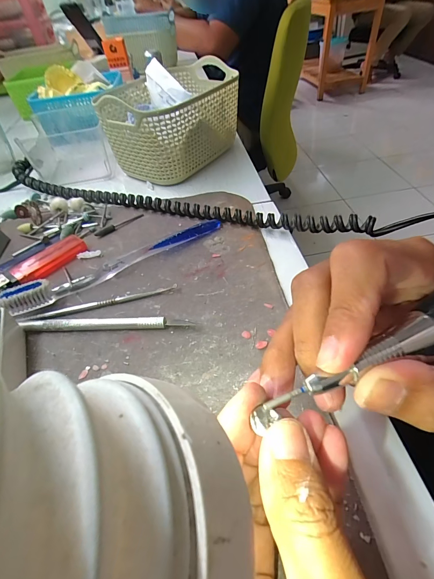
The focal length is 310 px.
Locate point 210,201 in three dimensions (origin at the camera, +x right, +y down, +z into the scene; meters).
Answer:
(-0.007, -0.094, 0.331)

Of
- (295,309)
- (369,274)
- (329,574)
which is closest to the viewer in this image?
(329,574)

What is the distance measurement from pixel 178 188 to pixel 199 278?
15.9cm

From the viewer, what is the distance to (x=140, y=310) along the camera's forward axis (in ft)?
0.756

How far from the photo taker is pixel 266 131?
1.092 m

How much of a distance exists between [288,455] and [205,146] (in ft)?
1.140

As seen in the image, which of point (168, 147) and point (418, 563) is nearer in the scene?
point (418, 563)

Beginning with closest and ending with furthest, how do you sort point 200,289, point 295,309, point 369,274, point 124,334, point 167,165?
1. point 369,274
2. point 295,309
3. point 124,334
4. point 200,289
5. point 167,165

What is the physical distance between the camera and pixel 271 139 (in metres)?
1.144

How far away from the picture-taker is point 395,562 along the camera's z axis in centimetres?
12.5

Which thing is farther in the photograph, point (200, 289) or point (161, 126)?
point (161, 126)

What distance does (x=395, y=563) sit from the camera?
4.92 inches

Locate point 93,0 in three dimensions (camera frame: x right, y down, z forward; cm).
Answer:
(-52.4, -122.5, 131.0)

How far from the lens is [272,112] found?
106.7 centimetres

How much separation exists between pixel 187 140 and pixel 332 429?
314 millimetres

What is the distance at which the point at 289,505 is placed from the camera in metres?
0.086

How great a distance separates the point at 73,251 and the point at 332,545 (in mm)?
273

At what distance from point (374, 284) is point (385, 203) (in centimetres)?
189.2

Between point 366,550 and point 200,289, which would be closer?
point 366,550

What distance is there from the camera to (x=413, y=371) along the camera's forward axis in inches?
4.12

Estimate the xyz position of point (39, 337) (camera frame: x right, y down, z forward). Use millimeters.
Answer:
(-127, 34, 221)

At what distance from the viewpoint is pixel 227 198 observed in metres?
0.327

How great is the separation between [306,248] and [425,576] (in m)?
1.393
